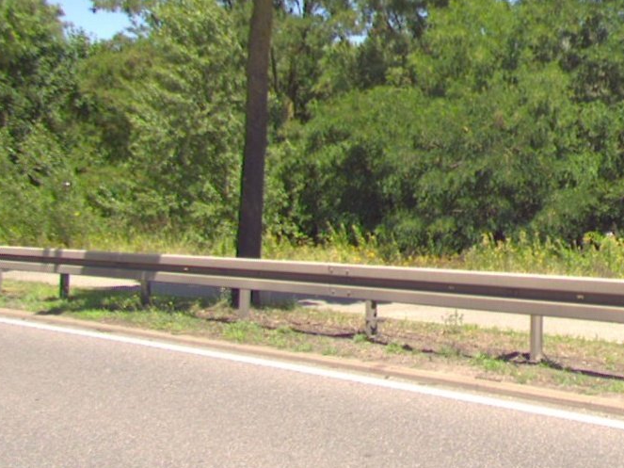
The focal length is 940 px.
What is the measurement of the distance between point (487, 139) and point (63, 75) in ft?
105

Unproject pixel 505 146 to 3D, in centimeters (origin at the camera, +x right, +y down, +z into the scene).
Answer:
(415, -182, 1974)

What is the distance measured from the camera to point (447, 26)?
897 inches

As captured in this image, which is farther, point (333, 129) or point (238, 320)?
point (333, 129)

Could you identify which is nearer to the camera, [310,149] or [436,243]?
[436,243]

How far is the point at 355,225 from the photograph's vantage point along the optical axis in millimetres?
27434

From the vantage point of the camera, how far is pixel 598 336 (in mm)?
9235

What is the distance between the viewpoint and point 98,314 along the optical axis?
1155 cm

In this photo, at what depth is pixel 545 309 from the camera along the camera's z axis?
6934 mm

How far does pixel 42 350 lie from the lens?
9.80 m

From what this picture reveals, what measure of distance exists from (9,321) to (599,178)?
13.0 meters

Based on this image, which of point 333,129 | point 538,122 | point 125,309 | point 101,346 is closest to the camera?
point 101,346

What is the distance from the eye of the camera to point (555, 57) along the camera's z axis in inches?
873

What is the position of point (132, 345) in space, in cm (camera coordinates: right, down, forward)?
(-170, 106, 991)

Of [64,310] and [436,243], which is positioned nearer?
[64,310]

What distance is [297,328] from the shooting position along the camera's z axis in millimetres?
9953

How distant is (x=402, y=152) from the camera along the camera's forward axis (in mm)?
19673

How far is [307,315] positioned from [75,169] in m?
22.5

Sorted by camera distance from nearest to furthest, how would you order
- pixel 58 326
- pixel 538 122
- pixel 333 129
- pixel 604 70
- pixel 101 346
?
1. pixel 101 346
2. pixel 58 326
3. pixel 538 122
4. pixel 604 70
5. pixel 333 129

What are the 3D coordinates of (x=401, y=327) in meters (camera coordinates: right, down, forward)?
(0.97, 0.97, 10.09)

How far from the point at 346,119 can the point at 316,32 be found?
228 inches

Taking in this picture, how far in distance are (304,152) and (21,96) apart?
77.4 feet

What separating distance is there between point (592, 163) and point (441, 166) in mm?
3677
